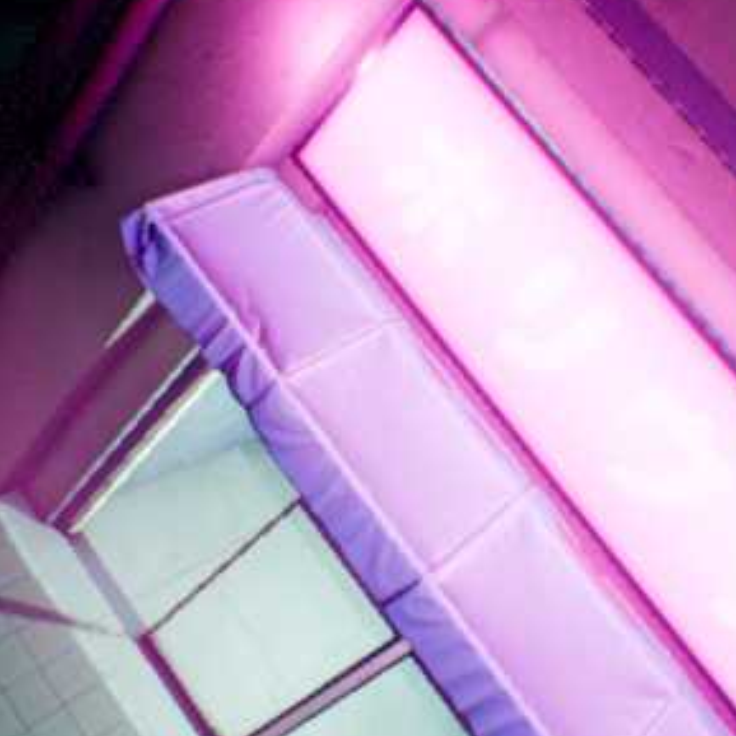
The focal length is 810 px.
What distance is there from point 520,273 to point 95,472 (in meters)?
4.01

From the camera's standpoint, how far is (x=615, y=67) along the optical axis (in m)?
3.83

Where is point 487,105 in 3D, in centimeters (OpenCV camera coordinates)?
(61, -133, 423)

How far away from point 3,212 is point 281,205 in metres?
1.95

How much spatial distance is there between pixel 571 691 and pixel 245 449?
18.5 ft

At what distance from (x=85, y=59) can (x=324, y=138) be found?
1.85 meters

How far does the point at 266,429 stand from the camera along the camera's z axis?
4430 millimetres

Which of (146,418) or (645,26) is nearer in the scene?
(645,26)

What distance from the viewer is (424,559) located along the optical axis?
13.8 ft

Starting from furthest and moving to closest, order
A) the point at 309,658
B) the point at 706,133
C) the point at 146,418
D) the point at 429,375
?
the point at 309,658 → the point at 146,418 → the point at 429,375 → the point at 706,133

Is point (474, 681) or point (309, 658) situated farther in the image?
point (309, 658)

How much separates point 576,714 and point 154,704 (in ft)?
12.4

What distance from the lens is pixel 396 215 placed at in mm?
4580

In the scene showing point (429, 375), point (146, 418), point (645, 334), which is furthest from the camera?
point (146, 418)

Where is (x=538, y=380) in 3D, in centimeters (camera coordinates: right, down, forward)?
(91, 7, 433)

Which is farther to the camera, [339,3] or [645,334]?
[339,3]

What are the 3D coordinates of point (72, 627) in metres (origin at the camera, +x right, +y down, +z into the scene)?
(-2.38, 2.10, 6.44)

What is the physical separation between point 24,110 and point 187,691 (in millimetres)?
4581

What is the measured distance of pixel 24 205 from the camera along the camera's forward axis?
5.39 metres

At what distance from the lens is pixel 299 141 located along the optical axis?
503 centimetres

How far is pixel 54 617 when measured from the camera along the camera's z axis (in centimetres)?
640

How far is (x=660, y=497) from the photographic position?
4.12 metres

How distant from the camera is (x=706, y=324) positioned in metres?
3.98
